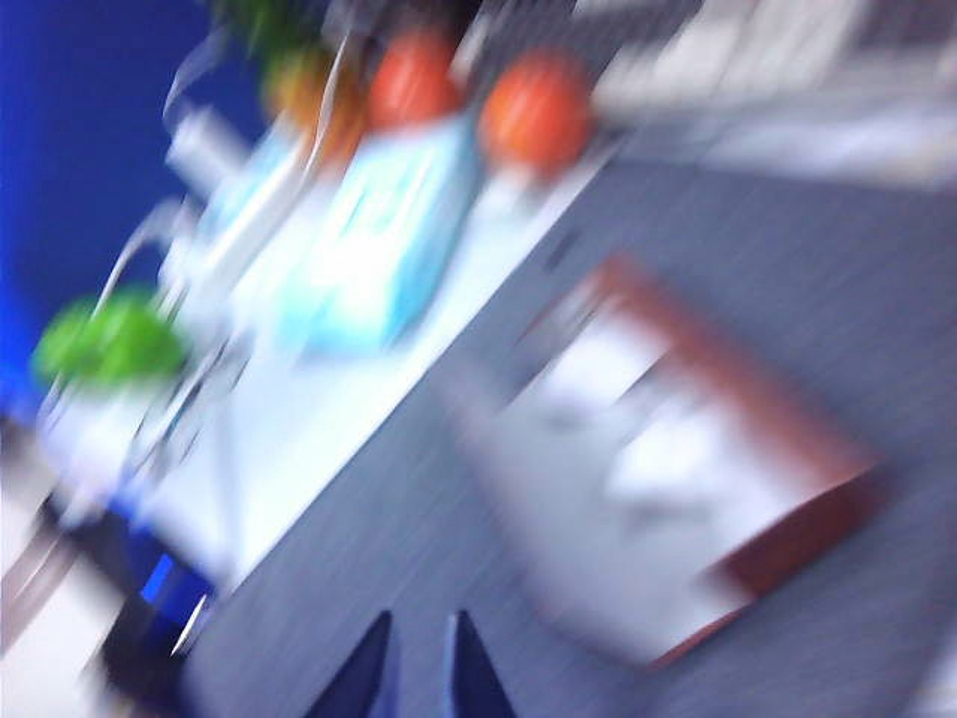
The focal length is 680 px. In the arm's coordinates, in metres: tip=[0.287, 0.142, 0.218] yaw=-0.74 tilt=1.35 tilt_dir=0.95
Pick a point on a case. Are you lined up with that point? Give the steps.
Case: pixel (673, 465)
Going straight down, the gripper lands: below the image
Offset right in the image ~ 0.011 m
Offset up in the image ~ 0.109 m
Image right, in the arm's axes = (cos(yaw), sin(yaw)) = (cos(-0.74), sin(-0.74)) = (0.738, -0.674)
Image up, in the arm's axes = (-sin(yaw), cos(yaw)) = (0.674, 0.738)
Move = offset right * image right + offset up * image up = 0.011 * (0.738, -0.674) + 0.109 * (0.674, 0.738) = (0.082, 0.073) m
New position = tip + move = (0.287, 0.142) + (0.082, 0.073) = (0.369, 0.215) m
Length of the move = sqrt(0.082**2 + 0.073**2) = 0.110 m
Lined up (within 0.02 m)? 0.110 >= 0.02, so no
